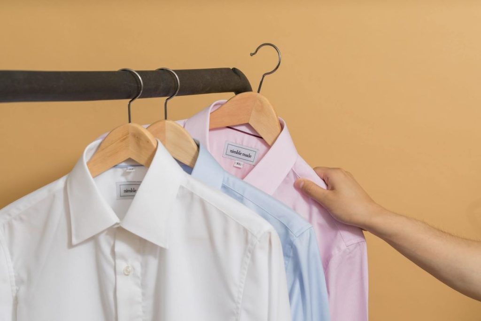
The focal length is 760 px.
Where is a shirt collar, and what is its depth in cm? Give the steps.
Location: (141, 205)
Opposite edges: (69, 207), (176, 193)
Size in the image = sqrt((176 - 69)**2 + (207 - 193)**2) = 108 px
Physical size ~ 16.5 cm
Distance = focal length * physical size / size in the image = 760 * 16.5 / 108 = 116.1 cm
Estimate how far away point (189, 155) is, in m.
1.23
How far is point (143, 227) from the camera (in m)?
1.15
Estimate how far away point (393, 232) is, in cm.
127.6
